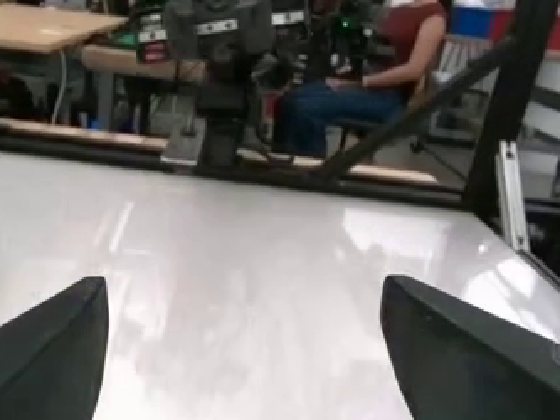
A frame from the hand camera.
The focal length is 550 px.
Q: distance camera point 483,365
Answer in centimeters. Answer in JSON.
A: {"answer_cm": 8.0}
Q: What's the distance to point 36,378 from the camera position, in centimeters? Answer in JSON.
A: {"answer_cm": 6.6}
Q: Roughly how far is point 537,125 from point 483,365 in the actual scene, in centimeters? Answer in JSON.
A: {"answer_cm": 430.9}
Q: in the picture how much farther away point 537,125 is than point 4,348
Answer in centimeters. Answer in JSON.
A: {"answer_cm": 392.7}
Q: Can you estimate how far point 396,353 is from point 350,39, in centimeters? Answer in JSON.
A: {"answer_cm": 215.8}
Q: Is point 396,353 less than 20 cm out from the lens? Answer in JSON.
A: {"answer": true}
